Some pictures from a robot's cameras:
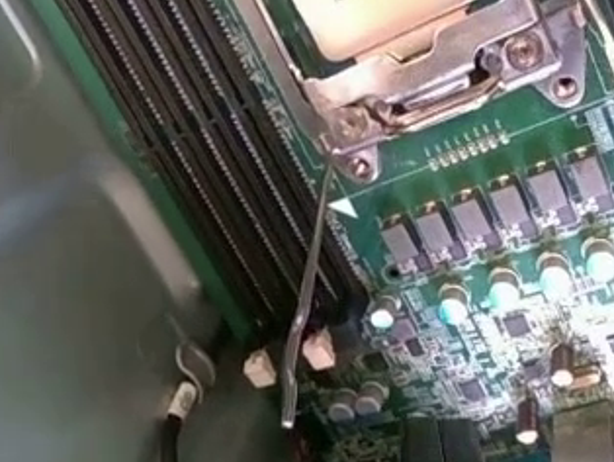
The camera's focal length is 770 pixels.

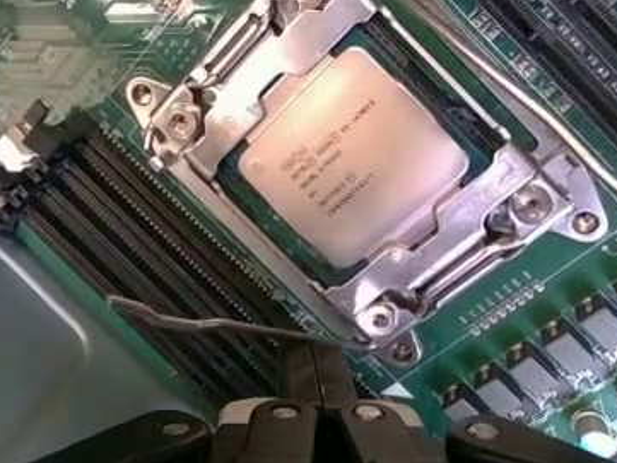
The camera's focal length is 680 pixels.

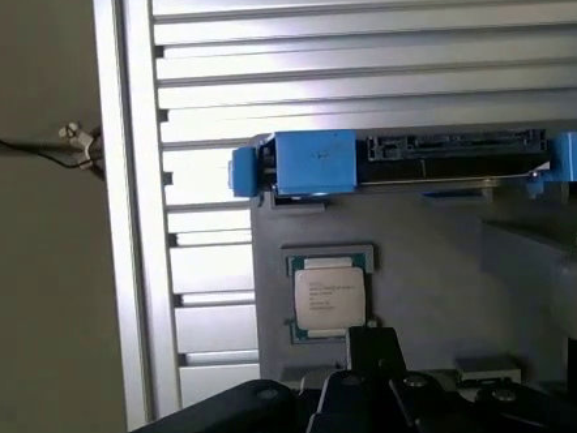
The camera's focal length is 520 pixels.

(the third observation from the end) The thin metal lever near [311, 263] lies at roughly 209 mm from the camera.
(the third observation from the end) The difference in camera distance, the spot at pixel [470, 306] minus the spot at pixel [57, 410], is 30 mm.
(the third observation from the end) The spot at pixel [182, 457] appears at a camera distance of 213 mm.
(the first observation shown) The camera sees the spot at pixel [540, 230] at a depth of 199 mm.
